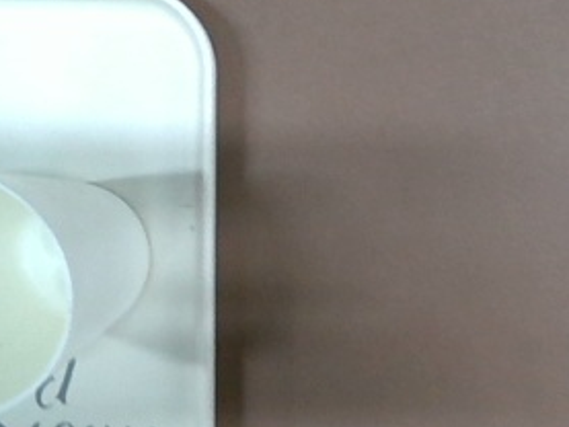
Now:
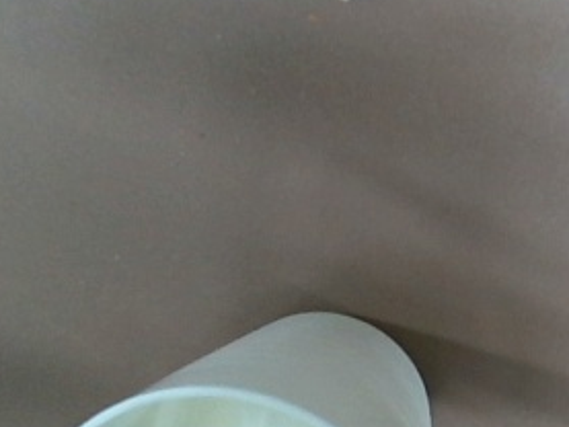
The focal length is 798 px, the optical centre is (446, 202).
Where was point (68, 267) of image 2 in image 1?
out of view
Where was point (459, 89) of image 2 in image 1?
out of view
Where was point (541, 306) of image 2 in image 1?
out of view
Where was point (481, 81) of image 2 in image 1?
out of view
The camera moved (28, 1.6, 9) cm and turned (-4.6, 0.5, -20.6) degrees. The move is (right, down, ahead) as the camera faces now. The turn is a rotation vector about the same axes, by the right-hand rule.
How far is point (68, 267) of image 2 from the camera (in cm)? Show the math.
In image 1: out of view, so can't triangulate
Estimated depth ≈ 21.5 cm
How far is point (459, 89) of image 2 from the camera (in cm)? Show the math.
In image 1: out of view, so can't triangulate
Estimated depth ≈ 19.9 cm
